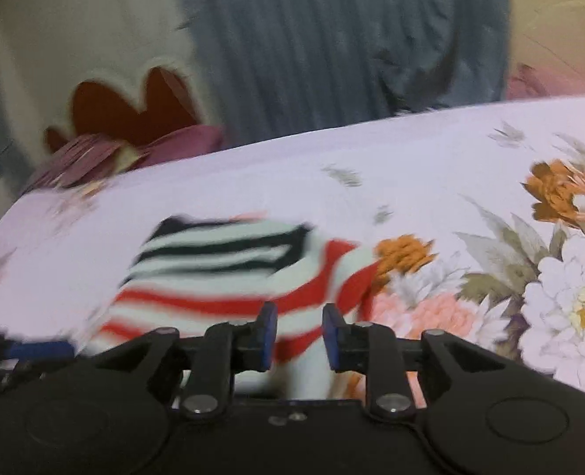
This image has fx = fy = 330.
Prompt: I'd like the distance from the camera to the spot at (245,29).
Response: ~126.1 centimeters.

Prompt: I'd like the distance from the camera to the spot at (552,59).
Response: ~101.7 centimeters.

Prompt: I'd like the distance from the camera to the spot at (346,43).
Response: ~122.9 centimeters.

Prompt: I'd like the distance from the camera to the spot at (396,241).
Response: ~28.1 centimeters.

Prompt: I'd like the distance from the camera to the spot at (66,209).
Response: ~58.3 centimeters.

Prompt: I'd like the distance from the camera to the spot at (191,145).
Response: ~153.5 centimeters.

